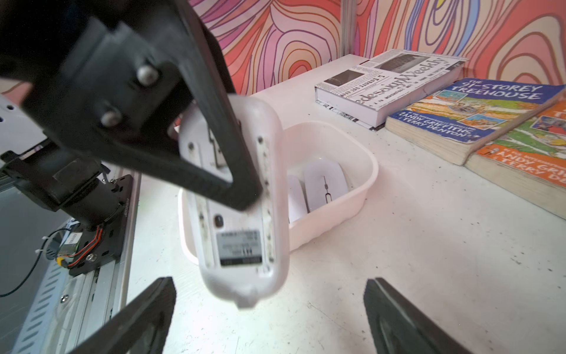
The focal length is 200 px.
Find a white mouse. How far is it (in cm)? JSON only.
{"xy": [325, 180], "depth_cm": 28.4}
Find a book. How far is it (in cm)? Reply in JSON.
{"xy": [398, 78], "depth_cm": 41.3}
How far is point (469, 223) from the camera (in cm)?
23.0
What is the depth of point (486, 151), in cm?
26.1
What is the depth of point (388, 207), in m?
0.27
